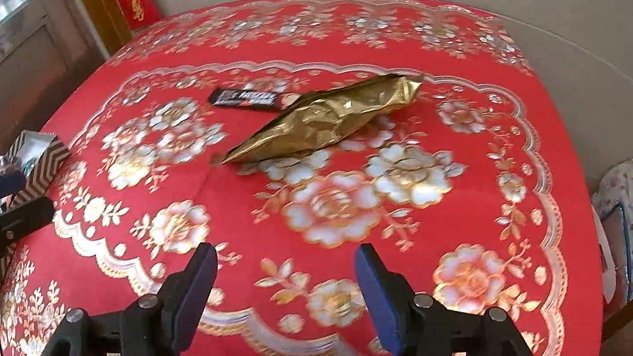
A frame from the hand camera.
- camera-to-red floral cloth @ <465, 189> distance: 16.0 centimetres
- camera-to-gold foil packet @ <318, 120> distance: 19.7 centimetres
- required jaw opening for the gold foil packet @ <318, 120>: 4.3 centimetres
